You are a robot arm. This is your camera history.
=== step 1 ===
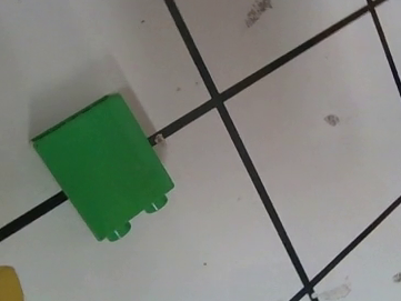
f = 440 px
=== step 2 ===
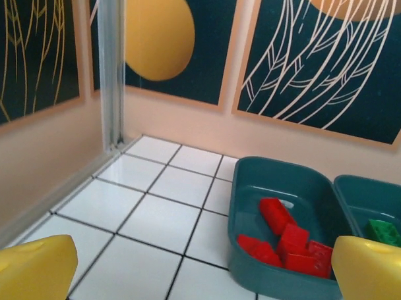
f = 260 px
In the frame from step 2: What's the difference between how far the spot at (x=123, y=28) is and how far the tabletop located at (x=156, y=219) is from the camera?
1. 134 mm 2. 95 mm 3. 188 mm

1

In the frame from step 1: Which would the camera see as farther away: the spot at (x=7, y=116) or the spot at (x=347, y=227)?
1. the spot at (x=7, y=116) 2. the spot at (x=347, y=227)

2

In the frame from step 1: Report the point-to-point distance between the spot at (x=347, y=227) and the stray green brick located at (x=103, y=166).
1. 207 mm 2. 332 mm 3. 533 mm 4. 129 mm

4

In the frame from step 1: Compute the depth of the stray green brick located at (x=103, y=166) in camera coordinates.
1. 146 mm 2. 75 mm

1

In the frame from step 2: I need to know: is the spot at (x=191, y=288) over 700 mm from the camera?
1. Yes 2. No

2

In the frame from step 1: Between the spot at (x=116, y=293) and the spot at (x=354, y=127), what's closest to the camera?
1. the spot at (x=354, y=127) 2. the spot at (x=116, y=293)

2

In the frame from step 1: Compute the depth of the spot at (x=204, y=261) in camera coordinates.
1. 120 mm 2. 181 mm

2

